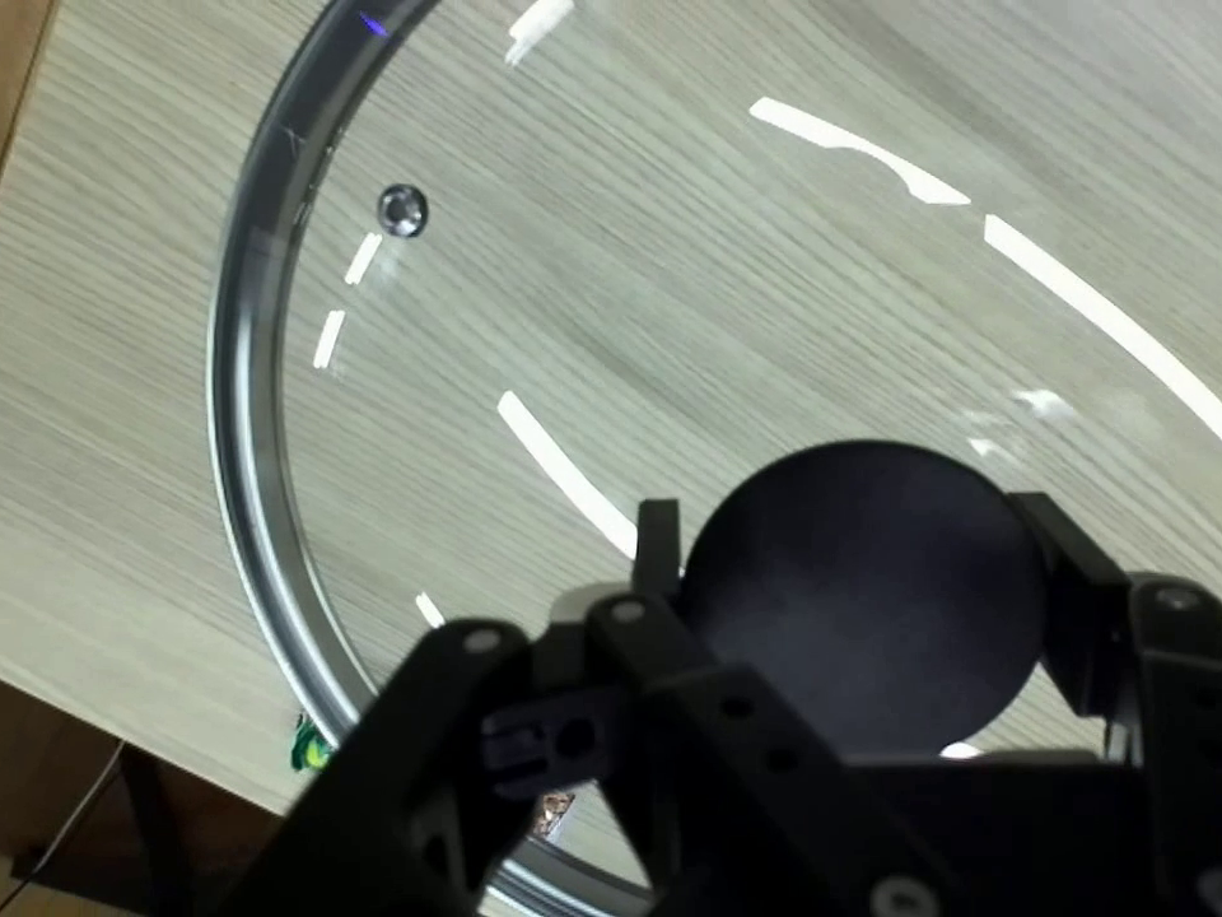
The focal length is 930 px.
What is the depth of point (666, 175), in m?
0.32
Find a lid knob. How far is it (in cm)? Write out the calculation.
Location: (881, 599)
Edges: (745, 481), (1015, 698)
Span in the image = sqrt((1015 - 745)**2 + (698 - 481)**2) = 346 px
True span ~ 5.2 cm
Distance from the camera = focal length * true span / span in the image = 930 * 5.2 / 346 = 14.0 cm
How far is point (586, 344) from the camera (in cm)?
35.4
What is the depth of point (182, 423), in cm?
38.2
